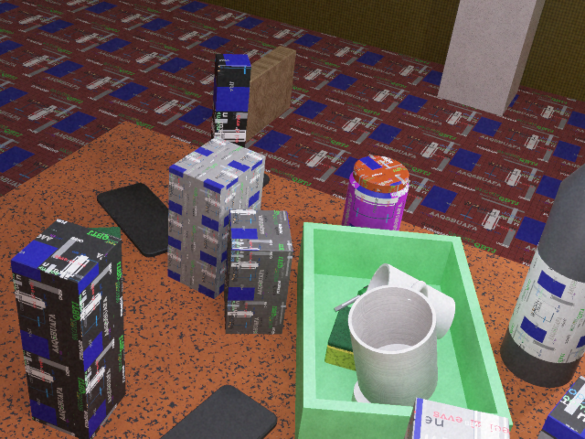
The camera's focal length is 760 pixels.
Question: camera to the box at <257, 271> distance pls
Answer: That's 83.0 cm.

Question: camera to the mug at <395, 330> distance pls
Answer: That's 80.5 cm.

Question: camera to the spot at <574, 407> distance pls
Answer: That's 63.6 cm.

